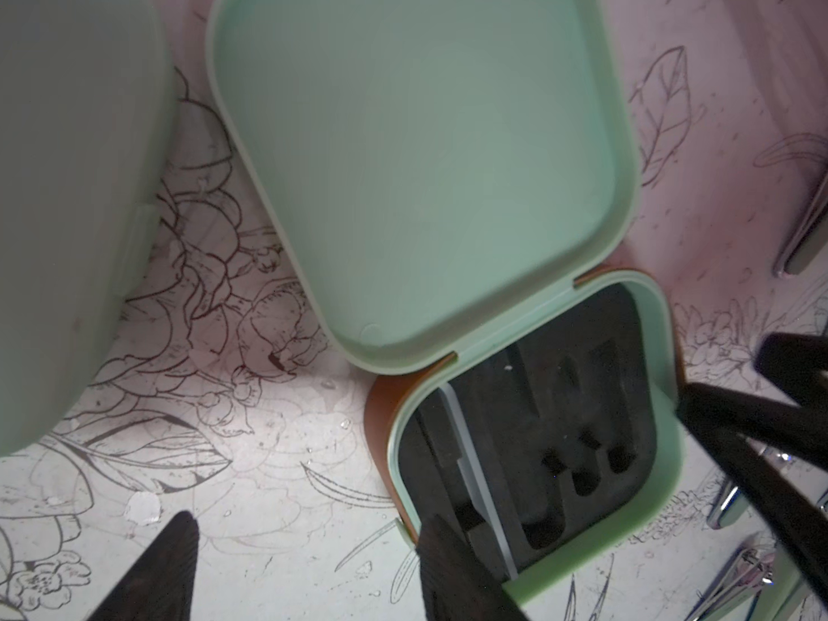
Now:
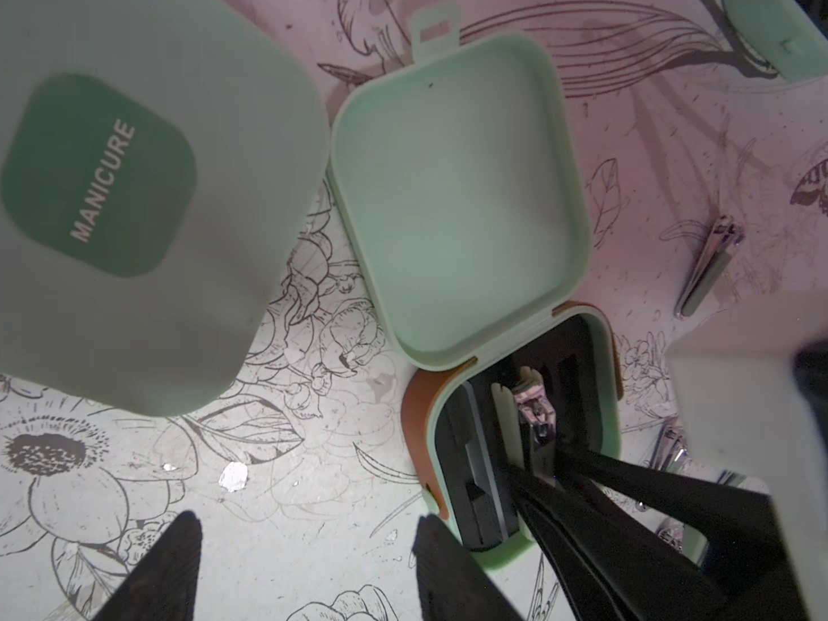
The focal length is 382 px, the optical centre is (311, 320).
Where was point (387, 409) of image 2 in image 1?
[344, 420]
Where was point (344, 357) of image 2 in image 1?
[275, 357]
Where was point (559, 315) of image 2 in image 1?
[586, 287]
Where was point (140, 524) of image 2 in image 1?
[29, 566]
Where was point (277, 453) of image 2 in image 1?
[197, 478]
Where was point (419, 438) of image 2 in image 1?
[382, 458]
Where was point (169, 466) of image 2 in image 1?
[54, 500]
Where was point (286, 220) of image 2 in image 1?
[109, 172]
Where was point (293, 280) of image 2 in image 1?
[189, 258]
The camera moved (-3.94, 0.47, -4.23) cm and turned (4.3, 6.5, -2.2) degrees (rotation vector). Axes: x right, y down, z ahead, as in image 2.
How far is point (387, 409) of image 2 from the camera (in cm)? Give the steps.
Same point in image 1: (344, 420)
Lens distortion: small
With the camera's turn undone = (344, 420) rotated by (-4.3, -6.5, 2.2) degrees = (296, 451)
Shift in x = 296 − 387 = -91 px
Pixels from centre = 296 − 311 = -15 px
Depth = (focal length × move right − pixels from centre × move ahead) / shift = (382 × (-3.94) − (-15) × (-4.23)) / (-91) = (-1505.08 − 63.45) / (-91) = -1568.53 / (-91) = 17.2 cm
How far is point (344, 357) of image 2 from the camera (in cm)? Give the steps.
Same point in image 1: (275, 357)
Lens distortion: small
With the camera's turn undone = (275, 357) rotated by (-4.3, -6.5, 2.2) degrees = (228, 385)
Shift in x = 228 − 344 = -116 px
Pixels from centre = 228 − 311 = -83 px
Depth = (focal length × move right − pixels from centre × move ahead) / shift = (382 × (-3.94) − (-83) × (-4.23)) / (-116) = (-1505.08 − 351.09) / (-116) = -1856.17 / (-116) = 16.0 cm
